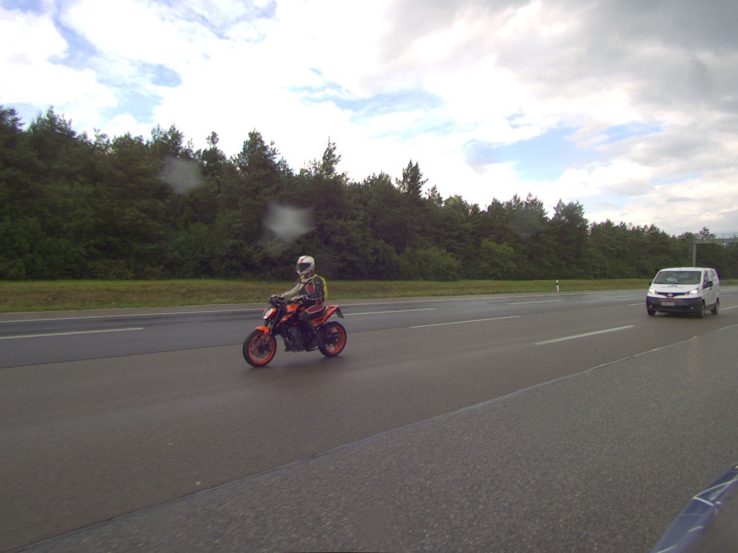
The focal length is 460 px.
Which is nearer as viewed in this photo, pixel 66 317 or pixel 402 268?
pixel 66 317

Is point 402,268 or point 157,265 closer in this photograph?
point 157,265

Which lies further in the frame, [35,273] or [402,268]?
[402,268]

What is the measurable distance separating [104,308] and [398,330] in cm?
1267

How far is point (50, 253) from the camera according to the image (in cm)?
2403

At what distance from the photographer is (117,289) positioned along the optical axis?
22044 mm

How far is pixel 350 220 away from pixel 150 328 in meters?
24.8

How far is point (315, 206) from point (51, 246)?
2237 centimetres

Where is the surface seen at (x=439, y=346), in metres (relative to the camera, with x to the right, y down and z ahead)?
(1.41, 1.35, 9.30)

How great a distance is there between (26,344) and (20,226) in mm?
18491

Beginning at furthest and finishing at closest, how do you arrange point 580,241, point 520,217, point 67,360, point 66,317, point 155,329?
1. point 580,241
2. point 520,217
3. point 66,317
4. point 155,329
5. point 67,360

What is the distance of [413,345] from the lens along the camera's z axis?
30.9ft

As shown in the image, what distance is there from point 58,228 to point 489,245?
4736 cm

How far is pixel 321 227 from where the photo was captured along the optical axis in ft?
124

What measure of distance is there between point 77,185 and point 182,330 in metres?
19.5

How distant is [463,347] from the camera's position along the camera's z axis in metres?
9.26

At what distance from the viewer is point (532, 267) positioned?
201 ft

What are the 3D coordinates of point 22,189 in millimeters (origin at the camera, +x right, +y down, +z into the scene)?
(-18954, -4594, 23839)

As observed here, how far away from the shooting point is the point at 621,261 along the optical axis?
79.2m

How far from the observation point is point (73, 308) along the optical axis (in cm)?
1675

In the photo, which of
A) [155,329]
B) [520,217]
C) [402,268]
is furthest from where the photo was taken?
[520,217]

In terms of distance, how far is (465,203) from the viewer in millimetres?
68599

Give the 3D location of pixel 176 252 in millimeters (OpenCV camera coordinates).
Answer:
(-12247, -1485, 28394)
